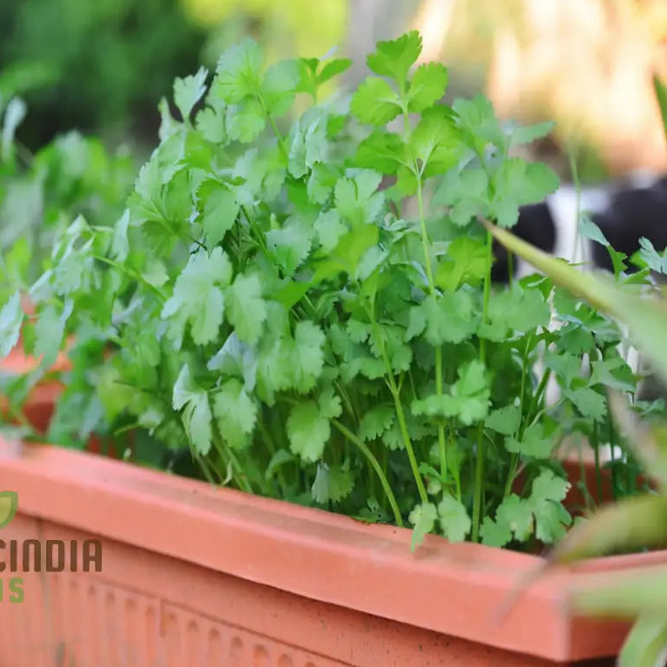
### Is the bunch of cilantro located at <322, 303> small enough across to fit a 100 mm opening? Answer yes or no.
No

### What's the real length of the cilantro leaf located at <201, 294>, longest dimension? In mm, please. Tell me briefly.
I'd put the cilantro leaf located at <201, 294> at 46 mm.

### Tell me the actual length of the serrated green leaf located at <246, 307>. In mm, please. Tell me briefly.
I'd put the serrated green leaf located at <246, 307> at 34 mm.

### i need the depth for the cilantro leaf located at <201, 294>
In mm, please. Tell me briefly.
Estimated at 854 mm.

